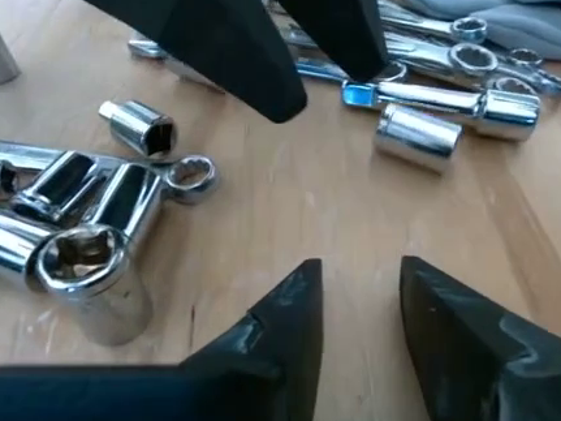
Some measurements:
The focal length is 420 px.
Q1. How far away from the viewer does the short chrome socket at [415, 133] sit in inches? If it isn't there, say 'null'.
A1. 5 in

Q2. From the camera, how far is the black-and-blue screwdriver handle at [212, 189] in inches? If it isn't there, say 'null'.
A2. null

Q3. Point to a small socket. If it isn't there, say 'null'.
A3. [139, 125]

